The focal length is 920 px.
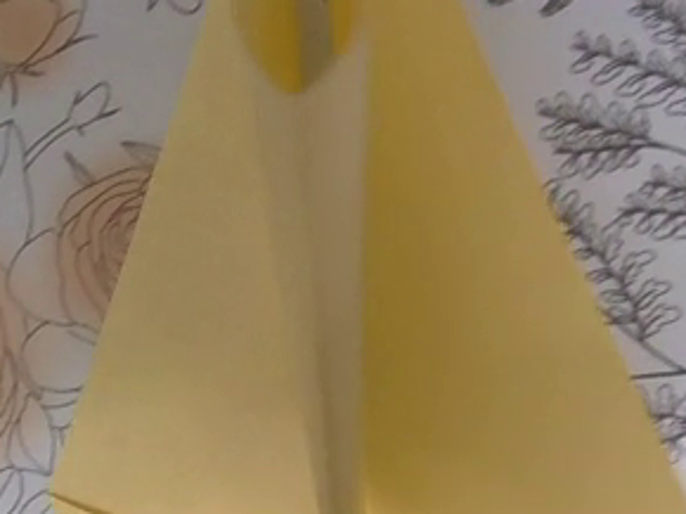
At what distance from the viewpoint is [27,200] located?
5.44 inches

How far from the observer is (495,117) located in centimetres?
12.9

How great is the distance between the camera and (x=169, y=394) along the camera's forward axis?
5.27 inches

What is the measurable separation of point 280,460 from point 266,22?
6.2cm

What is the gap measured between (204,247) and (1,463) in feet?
0.158

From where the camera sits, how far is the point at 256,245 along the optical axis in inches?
5.18

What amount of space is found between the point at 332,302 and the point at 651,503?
0.054 meters

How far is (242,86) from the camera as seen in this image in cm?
13.1

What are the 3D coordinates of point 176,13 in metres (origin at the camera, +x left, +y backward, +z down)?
(0.024, -0.134, -0.035)

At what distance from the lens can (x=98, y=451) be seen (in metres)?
0.135

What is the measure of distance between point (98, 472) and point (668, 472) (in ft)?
0.272

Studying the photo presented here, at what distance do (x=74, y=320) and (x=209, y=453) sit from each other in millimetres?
29

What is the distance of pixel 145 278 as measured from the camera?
135 mm

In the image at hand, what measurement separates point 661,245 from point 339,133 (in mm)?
48

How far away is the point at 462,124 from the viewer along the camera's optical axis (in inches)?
5.07

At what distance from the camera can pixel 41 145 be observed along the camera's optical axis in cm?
13.7

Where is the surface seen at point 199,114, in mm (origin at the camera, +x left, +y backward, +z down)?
(21, -133, -20)

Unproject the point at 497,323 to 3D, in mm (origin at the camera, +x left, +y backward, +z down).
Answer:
(-22, -130, 9)
